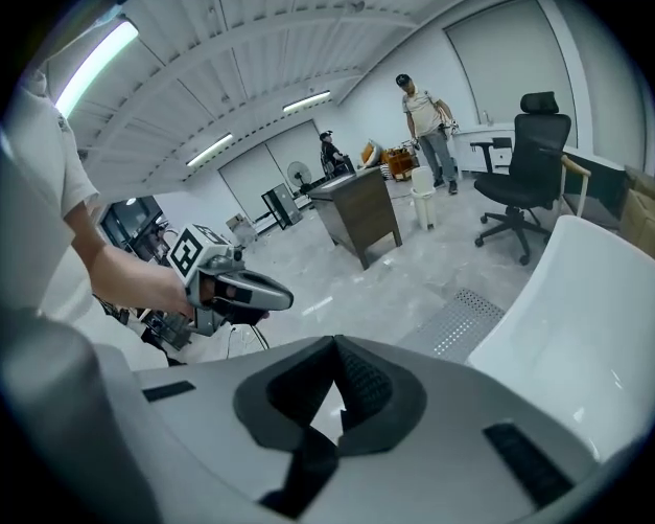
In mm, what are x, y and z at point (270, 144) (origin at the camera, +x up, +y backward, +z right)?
(3704, -4215, -1851)

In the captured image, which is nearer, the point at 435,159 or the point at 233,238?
the point at 435,159

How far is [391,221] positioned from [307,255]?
1.239 metres

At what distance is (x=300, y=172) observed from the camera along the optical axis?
13.655 feet

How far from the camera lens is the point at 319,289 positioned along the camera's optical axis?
58.92 inches

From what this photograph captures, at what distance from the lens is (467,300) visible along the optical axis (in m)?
0.744

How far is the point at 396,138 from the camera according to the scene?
120.67 inches

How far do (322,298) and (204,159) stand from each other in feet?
17.377

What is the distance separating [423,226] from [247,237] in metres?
4.778

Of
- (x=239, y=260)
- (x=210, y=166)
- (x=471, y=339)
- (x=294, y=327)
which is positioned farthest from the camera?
(x=210, y=166)

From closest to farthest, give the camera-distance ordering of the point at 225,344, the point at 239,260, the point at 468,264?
1. the point at 239,260
2. the point at 468,264
3. the point at 225,344

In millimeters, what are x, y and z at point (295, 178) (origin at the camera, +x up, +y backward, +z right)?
(2440, -4276, -959)

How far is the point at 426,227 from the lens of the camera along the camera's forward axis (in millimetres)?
1399

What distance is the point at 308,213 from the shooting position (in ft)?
13.723

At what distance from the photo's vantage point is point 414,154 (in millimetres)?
2844

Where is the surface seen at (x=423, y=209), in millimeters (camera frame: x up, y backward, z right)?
(491, -1301, 898)

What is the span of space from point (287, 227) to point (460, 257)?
12.361 ft

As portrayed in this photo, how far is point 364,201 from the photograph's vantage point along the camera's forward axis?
1.138 metres

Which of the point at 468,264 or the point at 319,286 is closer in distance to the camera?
the point at 468,264

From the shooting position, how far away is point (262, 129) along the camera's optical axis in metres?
3.861

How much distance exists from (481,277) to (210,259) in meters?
1.315

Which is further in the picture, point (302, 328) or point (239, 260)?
point (302, 328)

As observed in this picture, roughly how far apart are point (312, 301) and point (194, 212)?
5.447 metres
